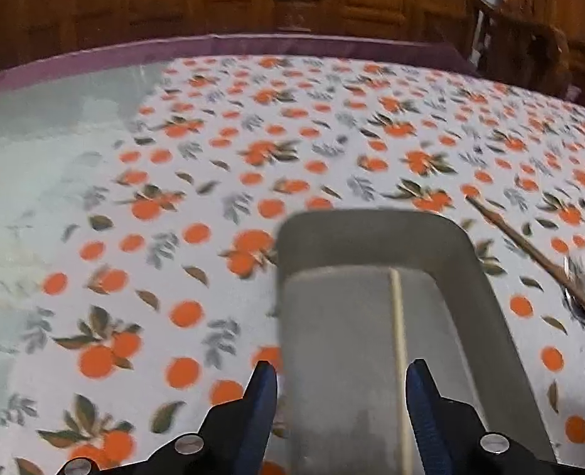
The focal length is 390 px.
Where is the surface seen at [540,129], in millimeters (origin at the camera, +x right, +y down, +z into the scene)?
(377, -179, 495)

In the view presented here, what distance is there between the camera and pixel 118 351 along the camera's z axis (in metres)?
0.22

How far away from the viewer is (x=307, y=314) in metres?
0.24

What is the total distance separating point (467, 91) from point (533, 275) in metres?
0.40

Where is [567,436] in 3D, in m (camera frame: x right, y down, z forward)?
(0.174, 0.126, 0.177)

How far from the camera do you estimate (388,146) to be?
403 mm

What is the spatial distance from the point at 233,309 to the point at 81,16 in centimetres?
137.0

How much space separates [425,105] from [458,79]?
17.8cm

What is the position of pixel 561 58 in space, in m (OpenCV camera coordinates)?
(0.562, -0.414, 0.624)

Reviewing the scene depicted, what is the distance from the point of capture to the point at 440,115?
1.564 feet

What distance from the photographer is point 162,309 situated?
9.71 inches

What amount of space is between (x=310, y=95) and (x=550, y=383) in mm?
433

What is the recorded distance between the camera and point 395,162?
0.38 metres

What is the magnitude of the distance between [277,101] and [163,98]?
0.517 ft

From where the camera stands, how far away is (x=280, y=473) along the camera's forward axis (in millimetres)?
174

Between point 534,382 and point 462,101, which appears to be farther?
point 462,101

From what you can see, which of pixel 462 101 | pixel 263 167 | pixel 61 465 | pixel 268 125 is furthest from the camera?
pixel 462 101

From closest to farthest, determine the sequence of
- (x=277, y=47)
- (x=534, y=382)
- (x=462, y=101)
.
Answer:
(x=534, y=382) < (x=462, y=101) < (x=277, y=47)

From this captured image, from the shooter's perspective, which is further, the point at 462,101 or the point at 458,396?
the point at 462,101

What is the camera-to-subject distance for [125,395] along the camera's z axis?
202mm

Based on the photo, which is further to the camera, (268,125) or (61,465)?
(268,125)

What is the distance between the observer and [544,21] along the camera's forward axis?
3.413 ft

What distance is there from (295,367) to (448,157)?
297 mm
